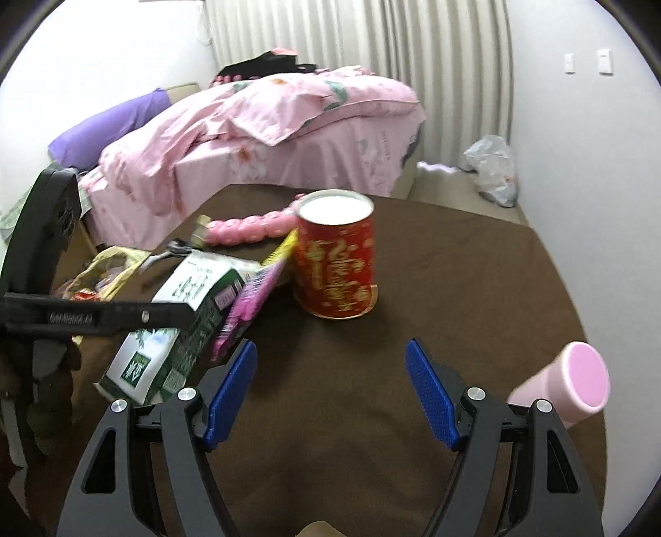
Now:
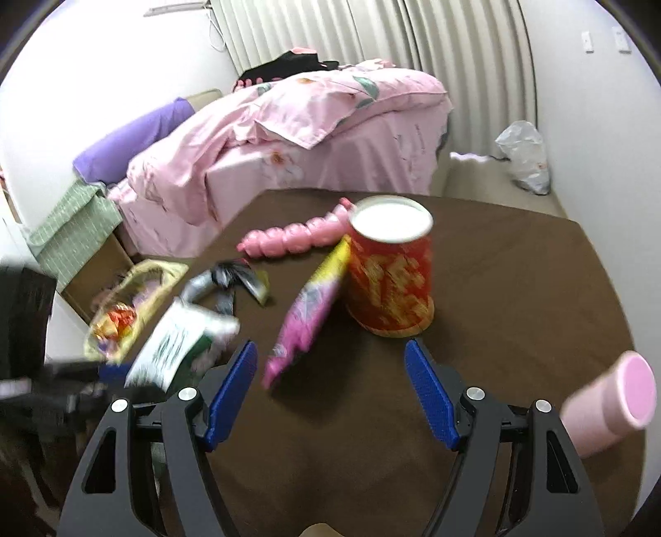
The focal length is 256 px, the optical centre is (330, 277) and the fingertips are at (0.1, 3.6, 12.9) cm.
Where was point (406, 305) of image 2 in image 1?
[347, 291]
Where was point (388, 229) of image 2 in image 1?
[331, 217]
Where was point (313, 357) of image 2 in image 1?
[259, 338]
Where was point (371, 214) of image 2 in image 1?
[317, 203]
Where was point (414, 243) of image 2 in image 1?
[355, 229]
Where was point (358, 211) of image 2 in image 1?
[306, 201]
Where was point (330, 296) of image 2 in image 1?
[275, 279]
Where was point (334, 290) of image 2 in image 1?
[279, 273]
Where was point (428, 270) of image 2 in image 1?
[369, 256]
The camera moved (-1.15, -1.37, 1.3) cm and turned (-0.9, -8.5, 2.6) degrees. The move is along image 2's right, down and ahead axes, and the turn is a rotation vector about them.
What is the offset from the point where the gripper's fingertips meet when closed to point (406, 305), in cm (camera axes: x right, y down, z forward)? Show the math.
In image 1: (347, 291)
Lens distortion: too large to triangulate
Depth: about 16.7 cm
Right of the camera: about 5.1 cm
Down from the camera: about 1.9 cm
From the fingertips = (right, down, depth) - fingertips = (5.1, 1.9, 16.7) - (0.1, 3.6, 12.9) = (5.0, -1.7, 3.8) cm
Is that point where the fingertips would close? no
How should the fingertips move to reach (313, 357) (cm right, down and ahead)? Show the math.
In image 1: (259, 338)
Lens distortion: small
Without the rotation = (259, 338) rotated by (0.9, 8.5, -2.6) degrees = (301, 334)
Disparity in y = 334 - 357 = -23 px
Pixels from centre = 334 - 277 = 57 px
Depth = (focal length * move down - pixels from centre * move ahead) / disparity = (256 * (-1.37) - 57 * 1.3) / (-23) = (-350.72 - 74.1) / (-23) = -424.82 / (-23) = 18.5 cm
Right of the camera: about -1.3 cm
Down from the camera: about 6.0 cm
From the fingertips = (right, down, depth) - fingertips = (-1.3, 6.0, 18.5) - (0.1, 3.6, 12.9) = (-1.4, 2.4, 5.6) cm
Is that point where the fingertips would close? no
